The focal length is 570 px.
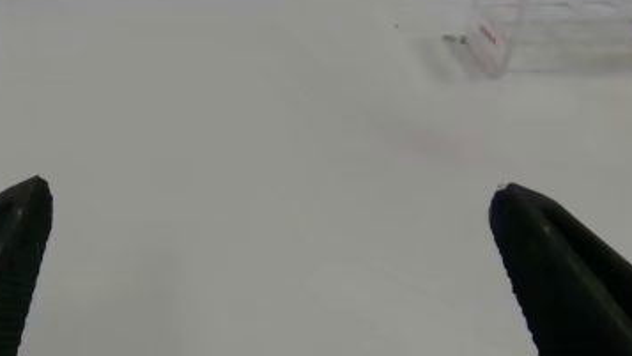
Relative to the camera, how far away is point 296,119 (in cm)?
42.1

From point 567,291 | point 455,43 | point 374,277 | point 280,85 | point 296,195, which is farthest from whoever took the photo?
point 455,43

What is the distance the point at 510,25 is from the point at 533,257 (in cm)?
43.5

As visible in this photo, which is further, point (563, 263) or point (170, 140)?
point (170, 140)

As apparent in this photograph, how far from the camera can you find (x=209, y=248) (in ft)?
1.03

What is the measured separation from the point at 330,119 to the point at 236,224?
12.7 cm

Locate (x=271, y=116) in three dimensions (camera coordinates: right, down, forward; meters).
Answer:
(-0.034, -0.045, 0.423)

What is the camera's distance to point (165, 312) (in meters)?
0.28

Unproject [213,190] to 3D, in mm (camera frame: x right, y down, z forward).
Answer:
(-65, 8, 354)

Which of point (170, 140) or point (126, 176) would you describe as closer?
point (126, 176)

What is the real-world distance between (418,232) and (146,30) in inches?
12.72

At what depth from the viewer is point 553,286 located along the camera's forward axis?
0.10 meters

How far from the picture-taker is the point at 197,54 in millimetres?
489

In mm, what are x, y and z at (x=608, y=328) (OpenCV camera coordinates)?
(41, 21, 87)

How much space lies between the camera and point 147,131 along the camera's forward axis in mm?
396

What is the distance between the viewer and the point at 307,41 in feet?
1.69

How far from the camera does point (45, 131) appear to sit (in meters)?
0.39

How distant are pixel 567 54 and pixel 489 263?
262 mm

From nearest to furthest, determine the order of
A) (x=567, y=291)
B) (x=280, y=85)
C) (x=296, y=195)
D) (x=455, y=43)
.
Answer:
(x=567, y=291) → (x=296, y=195) → (x=280, y=85) → (x=455, y=43)

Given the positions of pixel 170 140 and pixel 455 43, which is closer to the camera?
pixel 170 140

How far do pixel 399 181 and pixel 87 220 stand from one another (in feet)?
0.64

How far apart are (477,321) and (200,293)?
139 millimetres

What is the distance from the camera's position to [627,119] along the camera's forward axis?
0.45m
